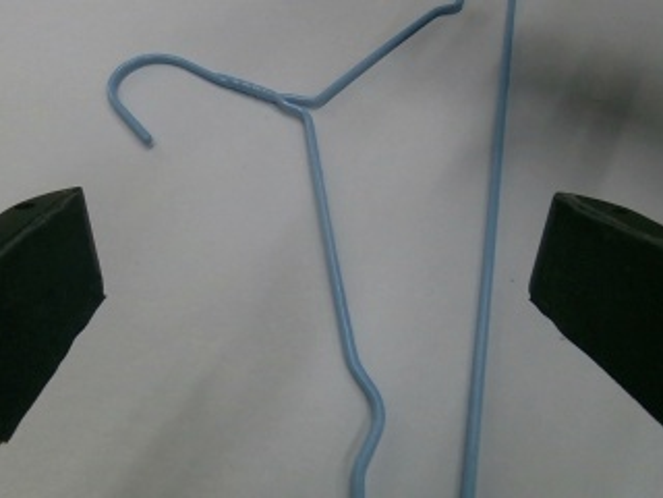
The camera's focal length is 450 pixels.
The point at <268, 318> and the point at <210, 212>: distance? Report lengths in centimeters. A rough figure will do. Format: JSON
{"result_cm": 5}
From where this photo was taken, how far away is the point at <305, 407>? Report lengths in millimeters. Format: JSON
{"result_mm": 161}
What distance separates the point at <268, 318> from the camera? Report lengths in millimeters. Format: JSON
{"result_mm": 174}
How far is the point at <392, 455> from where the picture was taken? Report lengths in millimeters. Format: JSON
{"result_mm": 160}
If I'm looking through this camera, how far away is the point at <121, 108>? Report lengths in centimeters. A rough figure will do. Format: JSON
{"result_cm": 21}
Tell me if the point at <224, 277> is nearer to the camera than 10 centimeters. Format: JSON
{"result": false}
